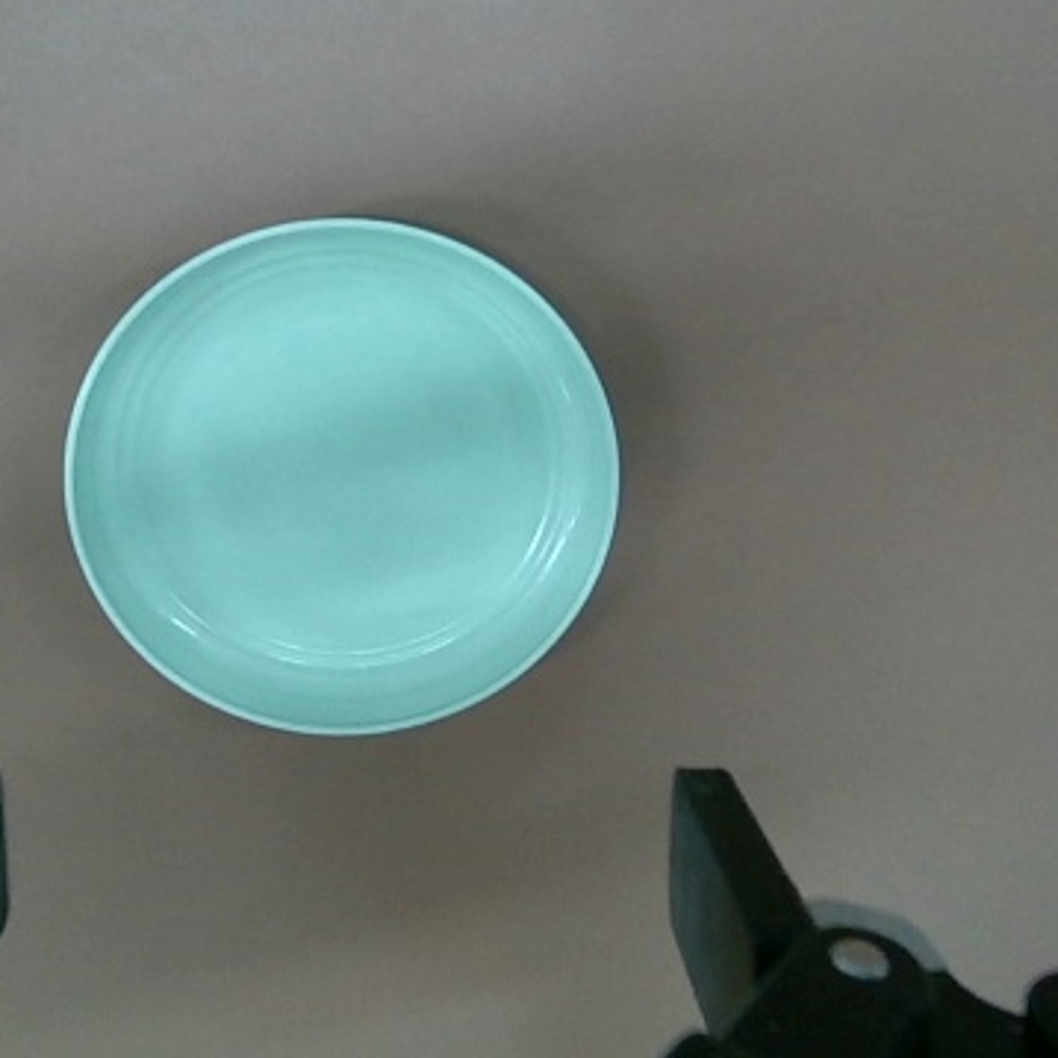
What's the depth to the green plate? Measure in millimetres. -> 429 millimetres
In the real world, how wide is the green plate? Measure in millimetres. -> 197 millimetres
